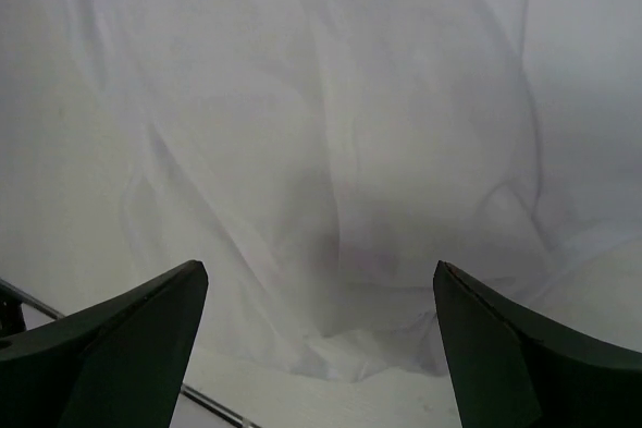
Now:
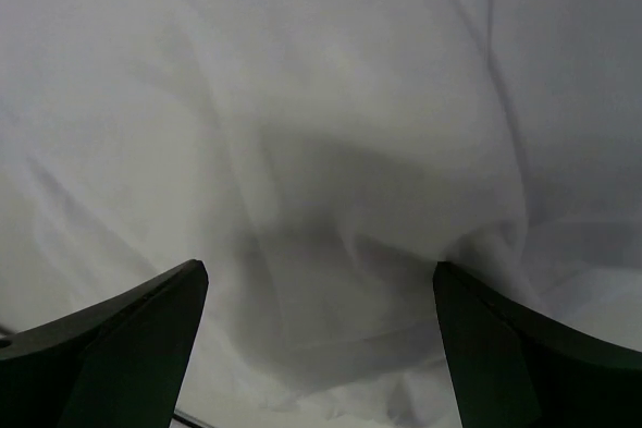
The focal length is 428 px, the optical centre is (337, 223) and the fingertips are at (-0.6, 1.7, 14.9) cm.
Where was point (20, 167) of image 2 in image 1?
[139, 134]
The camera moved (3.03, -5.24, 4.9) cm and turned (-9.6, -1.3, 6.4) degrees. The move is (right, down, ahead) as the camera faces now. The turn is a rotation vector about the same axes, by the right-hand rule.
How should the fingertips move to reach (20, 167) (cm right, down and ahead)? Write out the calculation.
Match in image 1: (139, 134)
Lens distortion: small
Without the rotation = (139, 134) rotated by (9.6, 1.3, -6.4) degrees = (129, 81)
Parallax in x = 129 − 20 = 109 px
Pixels from centre = 129 − 337 = -208 px
Depth = (focal length × move right − pixels from centre × move ahead) ÷ parallax = (428 × 3.03 − (-208) × 4.9) ÷ 109 = (1296.84 − (-1019.2)) ÷ 109 = 2316.04 ÷ 109 = 21.2 cm
Right of the camera ≈ -16.0 cm
Down from the camera ≈ -2.8 cm
From the fingertips = (right, down, depth) − fingertips = (-16.0, -2.8, 21.2) − (-0.6, 1.7, 14.9) = (-15.4, -4.5, 6.3) cm
Would closing now pinch that exact spot? no
